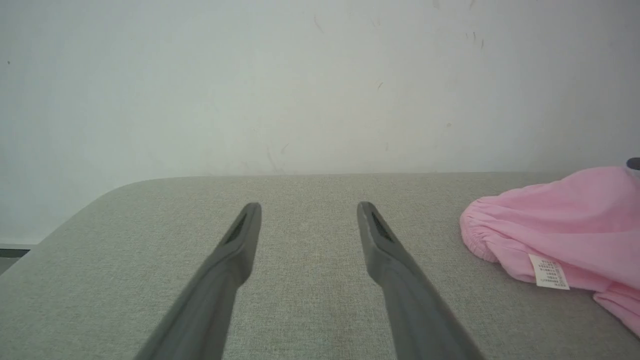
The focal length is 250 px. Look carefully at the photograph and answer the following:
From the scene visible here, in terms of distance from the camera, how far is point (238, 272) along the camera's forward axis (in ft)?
0.261

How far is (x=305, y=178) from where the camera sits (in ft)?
1.342

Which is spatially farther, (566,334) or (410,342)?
(566,334)

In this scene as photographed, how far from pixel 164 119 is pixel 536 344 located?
675 mm

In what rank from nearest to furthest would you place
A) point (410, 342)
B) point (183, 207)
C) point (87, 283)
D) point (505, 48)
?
point (410, 342) → point (87, 283) → point (183, 207) → point (505, 48)

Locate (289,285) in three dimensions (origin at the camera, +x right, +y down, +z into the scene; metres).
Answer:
(-0.028, 0.085, 0.219)

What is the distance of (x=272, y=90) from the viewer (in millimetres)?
491

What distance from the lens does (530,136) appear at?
1.697ft

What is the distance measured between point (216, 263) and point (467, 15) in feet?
1.802

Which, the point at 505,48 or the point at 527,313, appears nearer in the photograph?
the point at 527,313

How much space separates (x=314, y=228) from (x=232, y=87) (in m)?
0.368

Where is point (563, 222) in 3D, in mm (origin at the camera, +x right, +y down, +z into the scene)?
(219, 28, 211)

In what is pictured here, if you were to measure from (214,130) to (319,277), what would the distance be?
1.468ft

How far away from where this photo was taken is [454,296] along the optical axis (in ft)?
0.665

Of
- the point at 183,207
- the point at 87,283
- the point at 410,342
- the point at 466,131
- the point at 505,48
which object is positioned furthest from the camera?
the point at 466,131

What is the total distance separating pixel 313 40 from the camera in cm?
44.0

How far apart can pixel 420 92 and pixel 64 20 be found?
2.293 feet

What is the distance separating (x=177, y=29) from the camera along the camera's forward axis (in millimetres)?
436

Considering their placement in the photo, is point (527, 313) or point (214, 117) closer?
point (527, 313)

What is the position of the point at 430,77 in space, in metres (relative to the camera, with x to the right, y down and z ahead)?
(0.213, -0.218, 0.465)

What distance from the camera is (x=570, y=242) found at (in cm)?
19.6

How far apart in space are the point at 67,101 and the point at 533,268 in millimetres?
842

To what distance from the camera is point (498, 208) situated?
0.775 feet
